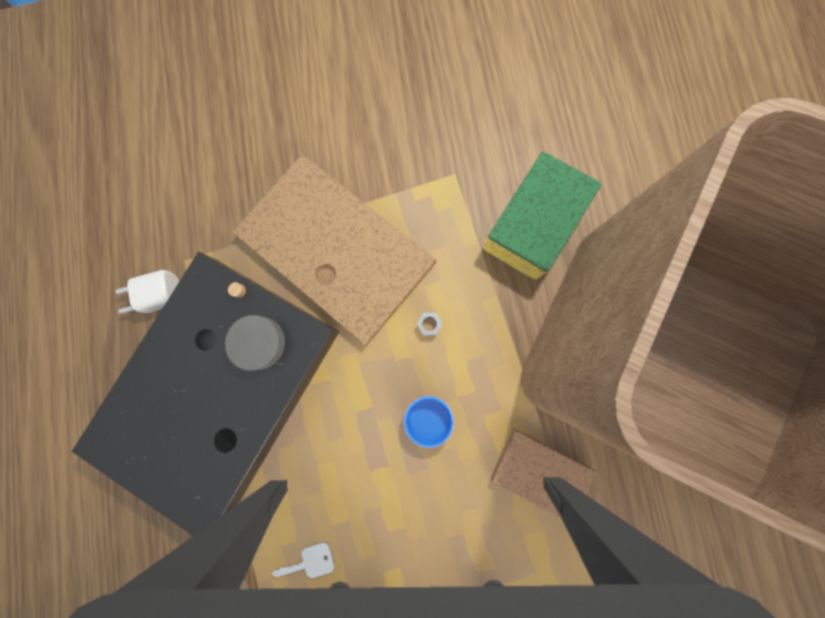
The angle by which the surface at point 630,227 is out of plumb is 0°.
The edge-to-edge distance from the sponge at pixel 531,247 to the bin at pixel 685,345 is 1.5 cm.
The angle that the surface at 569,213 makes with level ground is 0°.
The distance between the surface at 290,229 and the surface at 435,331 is 16.0 cm.
